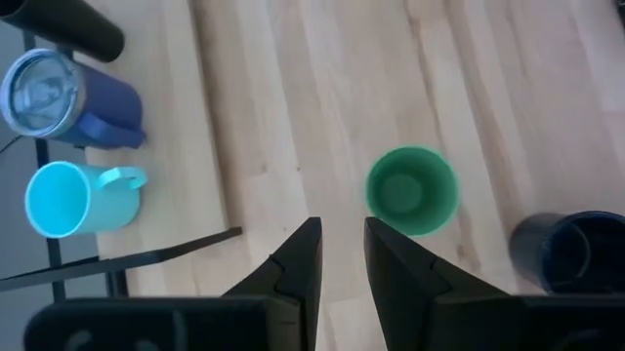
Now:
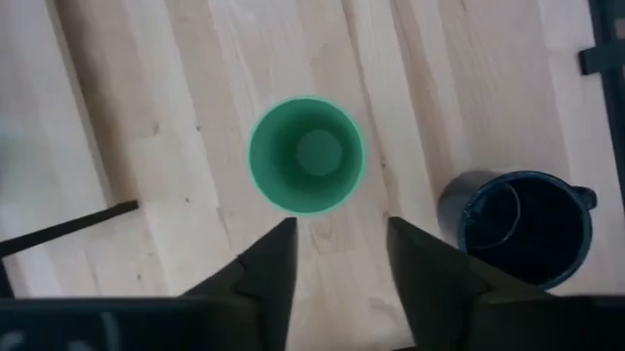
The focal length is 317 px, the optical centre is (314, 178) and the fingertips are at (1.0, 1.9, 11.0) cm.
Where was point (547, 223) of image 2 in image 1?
[620, 260]
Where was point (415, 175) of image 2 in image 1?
[487, 216]
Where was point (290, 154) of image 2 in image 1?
[379, 194]
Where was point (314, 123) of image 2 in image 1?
[399, 169]
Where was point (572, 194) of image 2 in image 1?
out of view
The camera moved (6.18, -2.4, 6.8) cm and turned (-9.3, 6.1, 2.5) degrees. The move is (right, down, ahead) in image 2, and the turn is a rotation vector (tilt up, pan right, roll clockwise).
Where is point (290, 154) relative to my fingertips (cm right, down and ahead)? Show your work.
Same point in image 1: (379, 194)
Lens distortion: small
Without the rotation = (379, 194) rotated by (9.3, -6.1, -2.5) degrees = (344, 140)
Disparity in x = 344 - 290 = 54 px
Pixels from centre = 344 - 314 = 30 px
Depth = (focal length * move right - pixels from centre * move ahead) / disparity = (317 * 6.18 - 30 * 6.8) / 54 = (1959.06 - 204) / 54 = 1755.06 / 54 = 32.5 cm
Right of the camera = (x - centre x) * depth / focal length = (290 - 314) * 32.5 / 317 = -2.5 cm
Down from the camera = (y - centre y) * depth / focal length = (154 - 178) * 32.5 / 317 = -2.5 cm
From the fingertips = (right, down, depth) - fingertips = (-2.5, -2.5, 32.5) - (1.0, 1.9, 11.0) = (-3.5, -4.4, 21.5) cm
Between the fingers? no
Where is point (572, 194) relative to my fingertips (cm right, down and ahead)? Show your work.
Same point in image 1: out of view, so can't triangulate
Depth ≈ 24.3 cm
Right of the camera ≈ 20.0 cm
Down from the camera ≈ 1.2 cm
From the fingertips = (right, down, depth) - fingertips = (20.0, 1.2, 24.3) - (1.0, 1.9, 11.0) = (19.0, -0.7, 13.3) cm
Between the fingers? no
